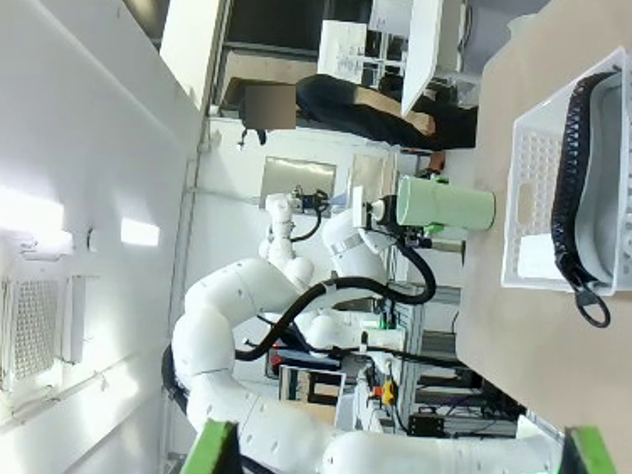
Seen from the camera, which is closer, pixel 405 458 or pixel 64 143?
pixel 405 458

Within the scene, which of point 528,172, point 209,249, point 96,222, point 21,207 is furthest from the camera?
point 209,249

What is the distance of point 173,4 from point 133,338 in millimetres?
3255

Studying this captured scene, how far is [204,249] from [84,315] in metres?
2.131

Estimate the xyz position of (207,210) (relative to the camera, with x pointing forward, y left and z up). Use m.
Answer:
(6.573, 1.176, 0.284)

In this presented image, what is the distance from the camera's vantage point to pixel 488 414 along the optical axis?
2.554 m

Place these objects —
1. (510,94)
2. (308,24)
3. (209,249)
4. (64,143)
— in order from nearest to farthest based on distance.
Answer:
(510,94) → (64,143) → (308,24) → (209,249)

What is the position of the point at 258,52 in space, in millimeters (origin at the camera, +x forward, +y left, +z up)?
(5981, 596, 1851)

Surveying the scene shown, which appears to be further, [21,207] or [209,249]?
[209,249]

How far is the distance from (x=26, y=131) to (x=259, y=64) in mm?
2750

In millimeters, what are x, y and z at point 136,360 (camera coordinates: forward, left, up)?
(5581, 1707, -1159)

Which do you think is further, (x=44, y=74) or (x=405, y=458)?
(x=44, y=74)

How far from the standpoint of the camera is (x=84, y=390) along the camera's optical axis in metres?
4.466

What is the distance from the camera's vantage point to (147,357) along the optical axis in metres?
5.835

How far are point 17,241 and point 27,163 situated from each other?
537 mm

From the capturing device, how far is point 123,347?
5363mm

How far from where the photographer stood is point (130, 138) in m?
5.584

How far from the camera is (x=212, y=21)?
565.4cm

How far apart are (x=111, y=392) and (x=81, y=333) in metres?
0.703

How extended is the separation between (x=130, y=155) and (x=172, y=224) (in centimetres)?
128.6

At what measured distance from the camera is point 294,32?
19.410 feet

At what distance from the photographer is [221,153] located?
21.358 feet

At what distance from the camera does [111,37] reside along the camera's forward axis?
16.641 feet
